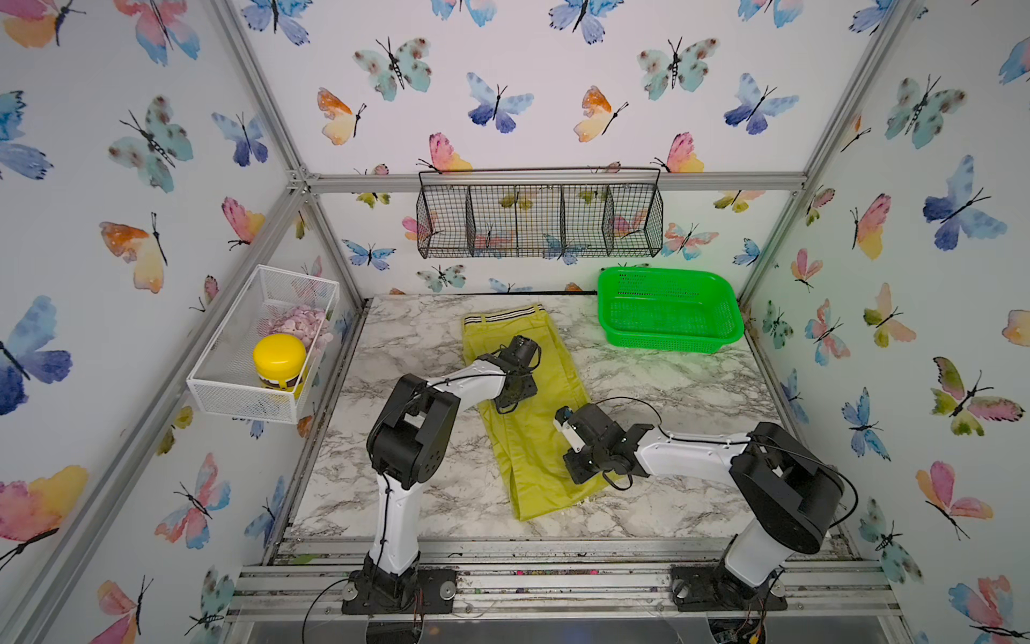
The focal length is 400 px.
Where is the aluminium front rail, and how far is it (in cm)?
(298, 577), 78.1 cm
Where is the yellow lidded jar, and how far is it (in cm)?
(279, 358), 64.4 cm
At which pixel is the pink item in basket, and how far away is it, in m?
(311, 326), 0.700 m
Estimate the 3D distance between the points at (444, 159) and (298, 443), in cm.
76.7
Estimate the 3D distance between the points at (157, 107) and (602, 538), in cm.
106.6
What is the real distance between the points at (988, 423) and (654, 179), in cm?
71.2
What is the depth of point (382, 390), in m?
1.037
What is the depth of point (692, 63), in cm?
79.6
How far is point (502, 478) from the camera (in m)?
0.886
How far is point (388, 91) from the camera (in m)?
0.827
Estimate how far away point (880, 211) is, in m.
0.773
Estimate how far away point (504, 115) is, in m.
0.872
